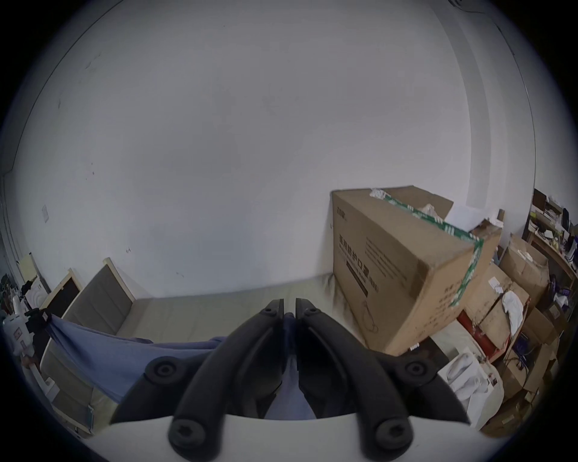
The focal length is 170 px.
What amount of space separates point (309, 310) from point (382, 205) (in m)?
0.608

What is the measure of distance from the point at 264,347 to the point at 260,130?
2.426 feet

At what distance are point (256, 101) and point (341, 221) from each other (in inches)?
25.35

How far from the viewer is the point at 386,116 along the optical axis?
62.9 cm

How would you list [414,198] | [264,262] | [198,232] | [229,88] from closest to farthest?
[229,88] → [414,198] → [198,232] → [264,262]

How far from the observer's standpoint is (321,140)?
0.674 metres

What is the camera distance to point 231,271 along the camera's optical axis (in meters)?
0.905

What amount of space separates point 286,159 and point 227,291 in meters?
0.807

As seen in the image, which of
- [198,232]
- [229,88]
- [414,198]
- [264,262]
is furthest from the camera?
[264,262]

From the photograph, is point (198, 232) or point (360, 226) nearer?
point (360, 226)

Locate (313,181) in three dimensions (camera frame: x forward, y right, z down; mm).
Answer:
(756, 111, -227)

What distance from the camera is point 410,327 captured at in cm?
36.4

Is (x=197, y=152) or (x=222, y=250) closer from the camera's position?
(x=197, y=152)

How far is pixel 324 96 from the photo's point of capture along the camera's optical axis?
1.907 ft

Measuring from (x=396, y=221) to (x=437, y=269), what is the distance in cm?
21.6

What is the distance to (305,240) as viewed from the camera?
886 mm

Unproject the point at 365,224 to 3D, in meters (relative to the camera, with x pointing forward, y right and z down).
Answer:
(0.532, 0.252, -0.024)

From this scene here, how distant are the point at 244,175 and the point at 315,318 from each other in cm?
71.5

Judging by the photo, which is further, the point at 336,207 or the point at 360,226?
the point at 336,207

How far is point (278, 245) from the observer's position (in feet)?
2.870

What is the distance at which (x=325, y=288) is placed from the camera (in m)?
0.889

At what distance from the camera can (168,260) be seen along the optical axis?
0.824m

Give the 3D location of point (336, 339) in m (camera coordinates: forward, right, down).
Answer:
(0.064, 0.021, 0.048)
